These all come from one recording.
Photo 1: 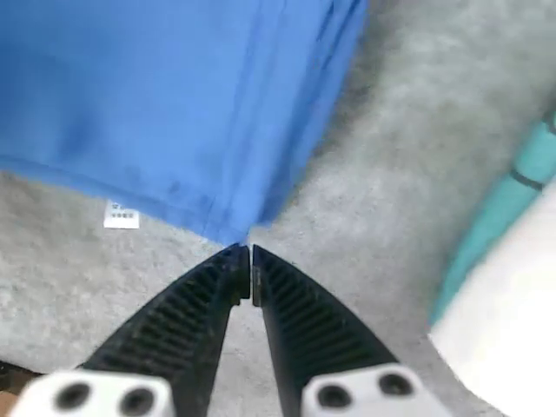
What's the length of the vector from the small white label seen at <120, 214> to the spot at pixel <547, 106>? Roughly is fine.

Close to 188 mm.

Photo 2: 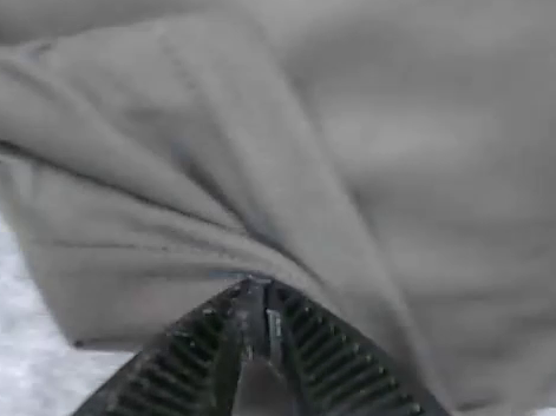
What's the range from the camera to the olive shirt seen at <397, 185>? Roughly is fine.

Roughly 124 mm from the viewpoint.

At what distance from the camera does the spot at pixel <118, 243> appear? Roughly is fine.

About 126 mm.

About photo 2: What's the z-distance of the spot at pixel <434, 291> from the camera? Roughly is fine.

Depth: 135 mm.

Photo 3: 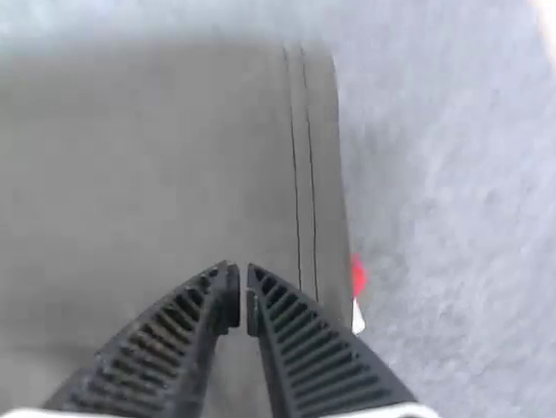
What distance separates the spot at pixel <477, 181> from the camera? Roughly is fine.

Around 277 mm.

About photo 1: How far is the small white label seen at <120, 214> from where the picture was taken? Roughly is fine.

I'd estimate 195 mm.

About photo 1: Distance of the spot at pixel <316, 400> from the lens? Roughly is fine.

It's 73 mm away.

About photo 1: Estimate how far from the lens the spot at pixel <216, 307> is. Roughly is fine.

About 104 mm.

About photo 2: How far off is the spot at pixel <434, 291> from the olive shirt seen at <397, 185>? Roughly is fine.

It's about 31 mm.

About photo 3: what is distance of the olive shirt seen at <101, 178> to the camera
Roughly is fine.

Close to 176 mm.

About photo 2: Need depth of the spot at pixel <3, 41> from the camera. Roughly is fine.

Roughly 114 mm from the viewpoint.

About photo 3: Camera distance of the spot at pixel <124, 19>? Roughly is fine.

Roughly 245 mm from the viewpoint.

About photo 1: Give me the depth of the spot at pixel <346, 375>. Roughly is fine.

I'd estimate 78 mm.

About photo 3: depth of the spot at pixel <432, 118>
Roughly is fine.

The camera is 274 mm from the spot at pixel <432, 118>.

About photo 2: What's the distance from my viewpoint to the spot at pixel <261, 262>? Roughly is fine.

That's 128 mm.

